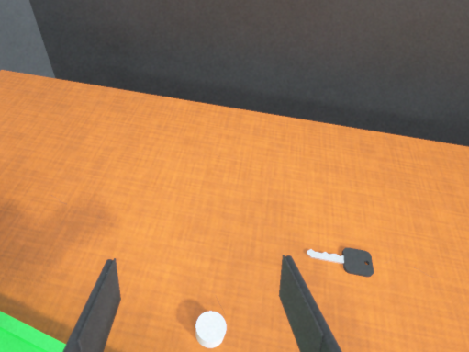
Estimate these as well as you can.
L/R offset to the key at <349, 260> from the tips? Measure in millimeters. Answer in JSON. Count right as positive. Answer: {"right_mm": 122}
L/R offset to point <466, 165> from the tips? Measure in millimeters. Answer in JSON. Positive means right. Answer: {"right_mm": 285}
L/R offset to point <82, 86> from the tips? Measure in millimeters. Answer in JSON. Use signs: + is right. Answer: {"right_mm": -141}
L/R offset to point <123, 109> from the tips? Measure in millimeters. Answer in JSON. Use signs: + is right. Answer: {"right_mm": -85}
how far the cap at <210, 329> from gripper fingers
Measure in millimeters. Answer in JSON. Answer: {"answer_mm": 90}
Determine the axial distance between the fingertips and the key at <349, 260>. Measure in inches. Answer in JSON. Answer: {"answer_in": 4.2}
